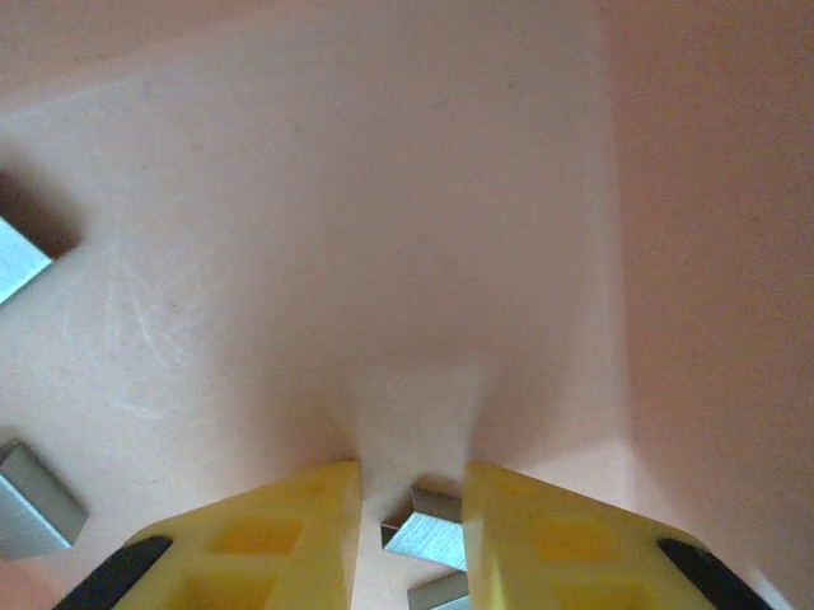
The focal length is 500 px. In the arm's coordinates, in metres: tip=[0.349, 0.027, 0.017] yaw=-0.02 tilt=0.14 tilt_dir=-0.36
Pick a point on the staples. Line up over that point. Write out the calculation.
Staples: at (426, 540)
Where the gripper would land: (411, 479)
Offset right in the image ~ 0.002 m
Offset up in the image ~ -0.013 m
Image right, in the arm's axes = (cos(yaw), sin(yaw)) = (cos(-0.02), sin(-0.02)) = (1.000, -0.020)
Image up, in the arm's axes = (-sin(yaw), cos(yaw)) = (0.020, 1.000)
Move = offset right * image right + offset up * image up = 0.002 * (1.000, -0.020) + (-0.013) * (0.020, 1.000) = (0.002, -0.013) m
New position = tip + move = (0.349, 0.027) + (0.002, -0.013) = (0.351, 0.014) m
Length of the move = sqrt(0.002**2 + (-0.013)**2) = 0.013 m
Lined up already (within 0.02 m)? 0.013 < 0.02, so yes
